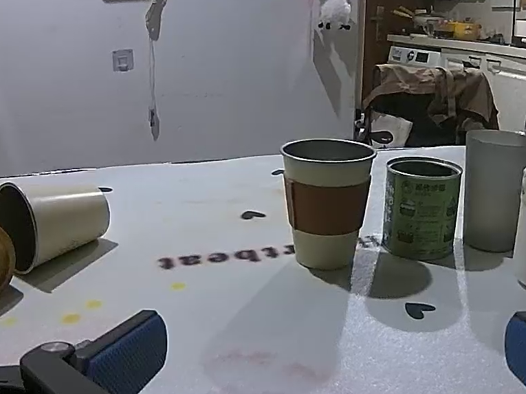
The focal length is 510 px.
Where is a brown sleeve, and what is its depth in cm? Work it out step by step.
Pixel: (327, 203)
Edge pixels: (287, 204), (365, 208)
Span in the image = √((365 - 287)² + (208 - 204)²) = 78 px
Actual span ≈ 6.6 cm
Distance from the camera = focal length × actual span / span in the image = 510 × 6.6 / 78 = 43.2 cm
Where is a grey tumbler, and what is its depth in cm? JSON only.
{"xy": [496, 190], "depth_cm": 47.5}
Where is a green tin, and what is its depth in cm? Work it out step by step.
Pixel: (421, 207)
Edge pixels: (384, 205), (457, 212)
Span in the image = √((457 - 384)² + (212 - 205)²) = 73 px
Actual span ≈ 6.9 cm
Distance from the camera = focal length × actual span / span in the image = 510 × 6.9 / 73 = 48.2 cm
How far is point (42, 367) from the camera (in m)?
0.08
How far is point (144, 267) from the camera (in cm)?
43.8
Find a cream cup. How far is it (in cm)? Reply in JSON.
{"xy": [52, 225], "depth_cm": 40.2}
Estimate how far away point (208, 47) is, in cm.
128.9
